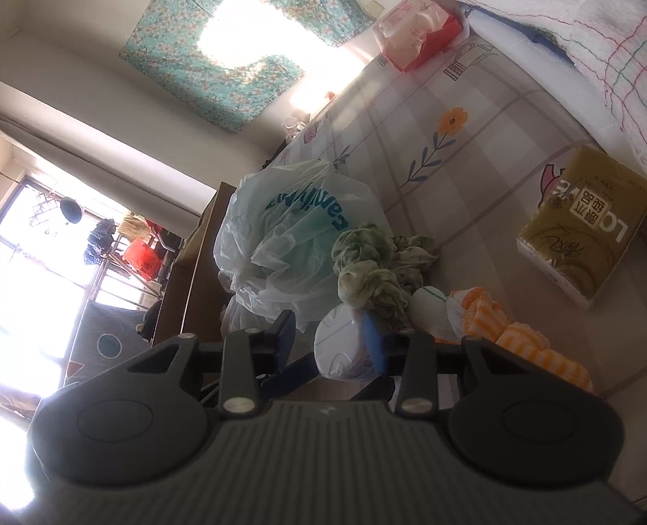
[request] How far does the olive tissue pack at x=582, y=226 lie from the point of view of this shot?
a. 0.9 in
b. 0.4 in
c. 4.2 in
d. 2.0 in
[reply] c
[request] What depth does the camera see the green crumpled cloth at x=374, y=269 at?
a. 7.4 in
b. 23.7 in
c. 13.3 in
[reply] a
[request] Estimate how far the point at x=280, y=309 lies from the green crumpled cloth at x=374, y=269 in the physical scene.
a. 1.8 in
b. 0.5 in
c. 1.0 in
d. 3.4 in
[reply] d
